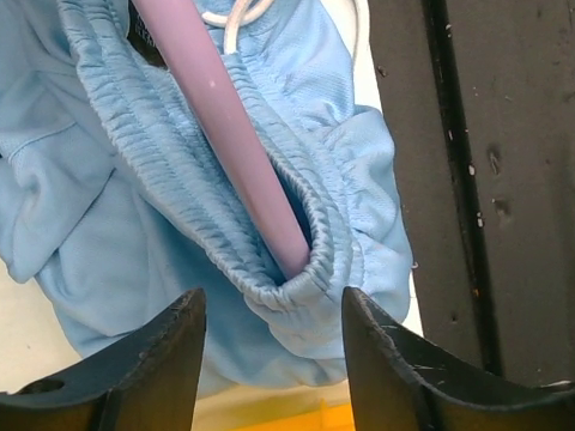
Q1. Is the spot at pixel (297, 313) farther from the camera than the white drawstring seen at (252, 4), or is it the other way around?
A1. white drawstring seen at (252, 4)

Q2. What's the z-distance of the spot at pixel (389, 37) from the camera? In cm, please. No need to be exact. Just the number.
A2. 27

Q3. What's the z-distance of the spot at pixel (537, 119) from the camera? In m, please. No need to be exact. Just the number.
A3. 0.26

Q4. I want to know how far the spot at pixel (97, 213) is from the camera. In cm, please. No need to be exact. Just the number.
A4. 26

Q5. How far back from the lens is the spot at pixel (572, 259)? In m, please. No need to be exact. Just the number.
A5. 0.26

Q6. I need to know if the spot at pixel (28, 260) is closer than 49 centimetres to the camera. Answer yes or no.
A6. Yes.

